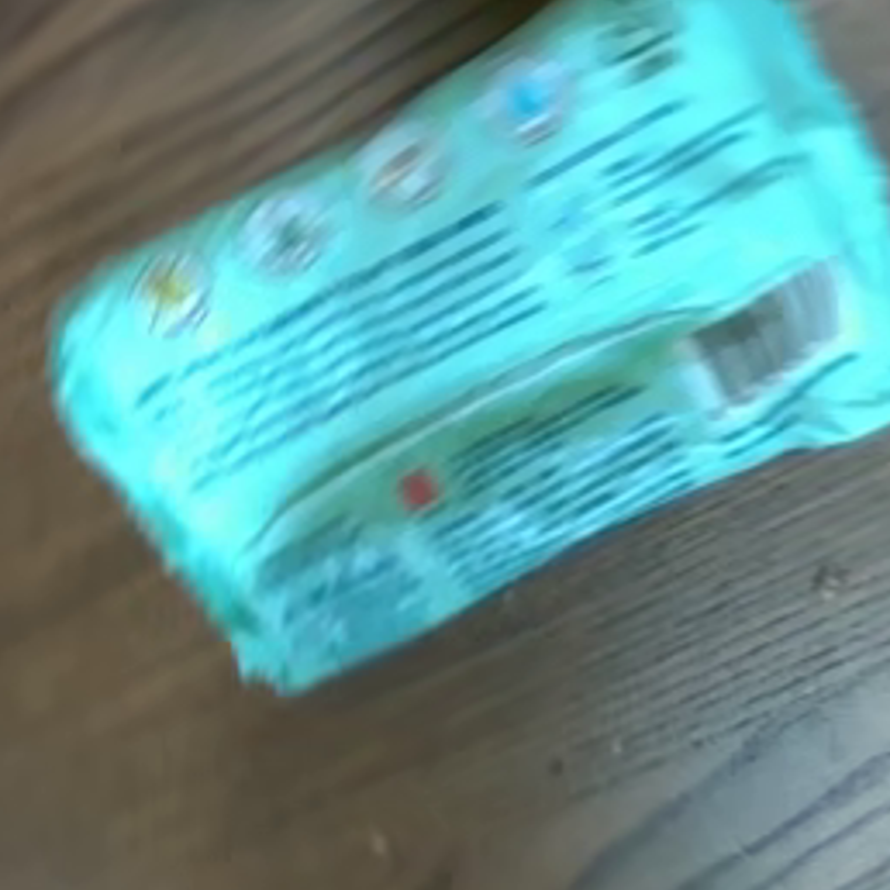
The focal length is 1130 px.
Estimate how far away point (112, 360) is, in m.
0.168
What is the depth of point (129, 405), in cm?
17.0
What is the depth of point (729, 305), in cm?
16.2
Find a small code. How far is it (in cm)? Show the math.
Location: (757, 343)
Edge pixels: (711, 376), (836, 302)
Size in pixels = sqrt((836 - 711)^2 + (376 - 302)^2) = 145 px
Physical size ≈ 2.1 cm
Depth = focal length * physical size / size in pixels = 1130 * 2.1 / 145 = 16.4 cm
